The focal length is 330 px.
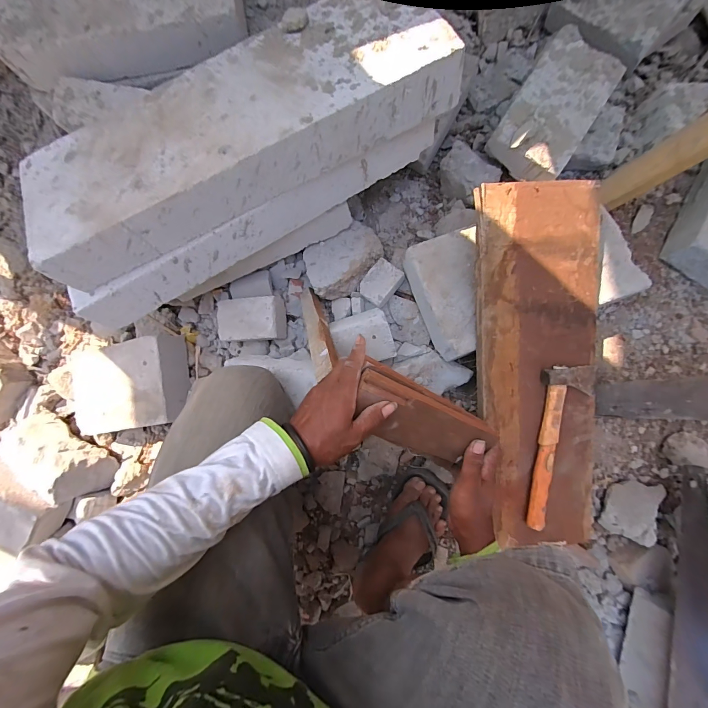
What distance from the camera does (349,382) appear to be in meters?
0.374

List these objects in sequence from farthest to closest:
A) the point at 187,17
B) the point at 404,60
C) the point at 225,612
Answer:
the point at 187,17
the point at 404,60
the point at 225,612

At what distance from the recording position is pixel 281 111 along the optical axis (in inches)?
16.33

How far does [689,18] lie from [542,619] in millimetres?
1130

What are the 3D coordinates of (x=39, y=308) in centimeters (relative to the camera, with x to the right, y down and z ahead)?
(-71.6, -10.3, 74.7)

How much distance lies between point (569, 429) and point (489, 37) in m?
0.828

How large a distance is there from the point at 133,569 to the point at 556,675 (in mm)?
311

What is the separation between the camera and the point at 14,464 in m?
0.606

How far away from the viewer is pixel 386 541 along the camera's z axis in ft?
2.031

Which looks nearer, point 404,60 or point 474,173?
point 404,60

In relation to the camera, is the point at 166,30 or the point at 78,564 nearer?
the point at 78,564

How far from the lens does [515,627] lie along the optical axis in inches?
7.76

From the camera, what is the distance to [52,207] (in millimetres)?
444

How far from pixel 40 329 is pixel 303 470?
790 millimetres

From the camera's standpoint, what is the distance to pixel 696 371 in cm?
59.4

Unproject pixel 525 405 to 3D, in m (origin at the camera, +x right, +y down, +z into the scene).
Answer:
(0.270, 0.081, 0.515)

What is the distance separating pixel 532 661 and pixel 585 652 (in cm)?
4.1

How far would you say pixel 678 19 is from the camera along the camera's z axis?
65.9cm

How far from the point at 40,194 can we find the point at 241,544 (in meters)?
0.545

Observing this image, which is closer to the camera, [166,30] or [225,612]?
[225,612]

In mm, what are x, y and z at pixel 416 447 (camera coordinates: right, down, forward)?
(84, 125, 438)

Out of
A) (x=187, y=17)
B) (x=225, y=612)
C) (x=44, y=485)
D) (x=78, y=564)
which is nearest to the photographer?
(x=78, y=564)

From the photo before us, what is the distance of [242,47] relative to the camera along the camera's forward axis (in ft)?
1.539
